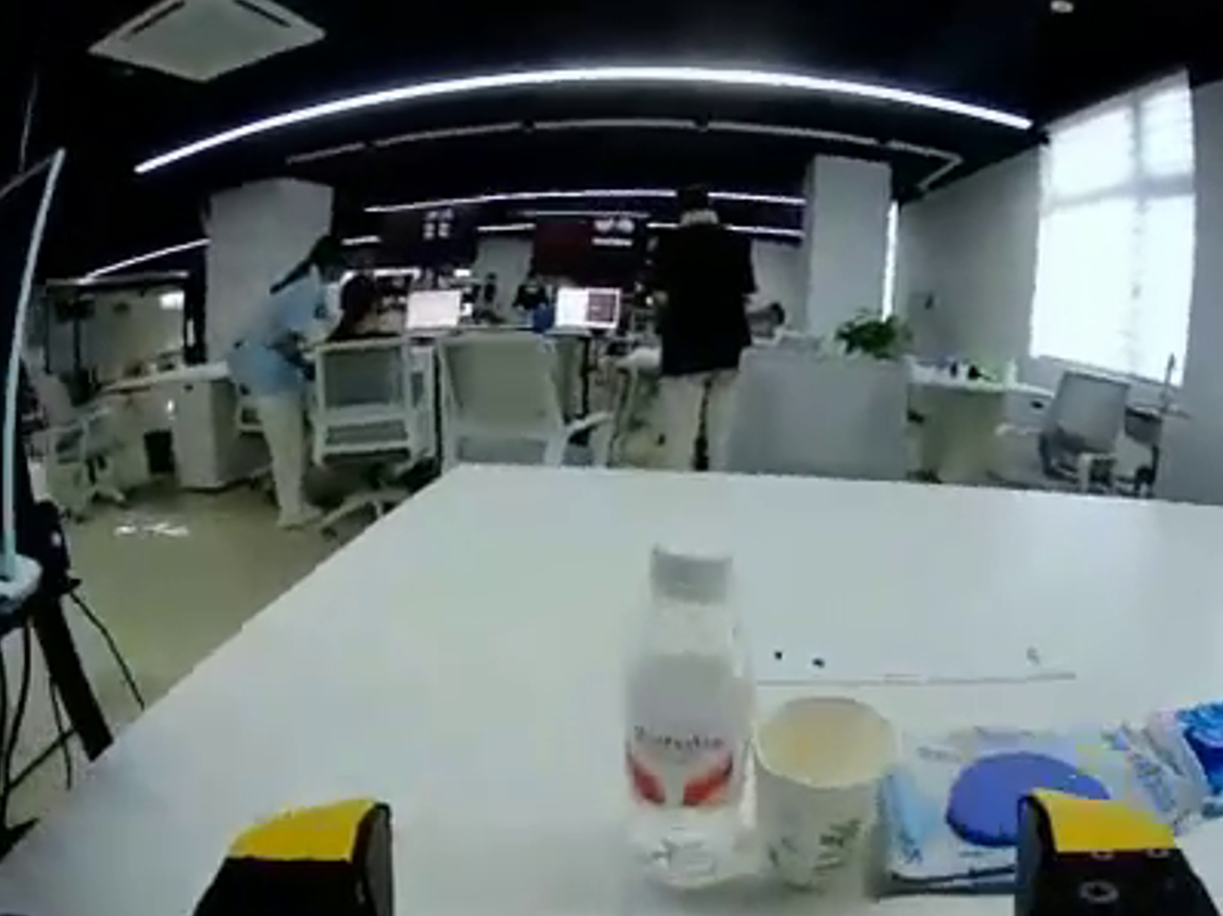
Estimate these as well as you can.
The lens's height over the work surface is 26.2 cm.
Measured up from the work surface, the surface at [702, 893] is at 0.0 cm.
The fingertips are 17.4 cm off the work surface.
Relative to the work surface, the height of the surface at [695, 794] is 7.1 cm.
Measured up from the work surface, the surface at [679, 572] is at 16.8 cm.
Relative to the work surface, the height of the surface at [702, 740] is 9.9 cm.
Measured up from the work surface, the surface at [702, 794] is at 7.1 cm.
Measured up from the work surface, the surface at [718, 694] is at 11.9 cm.
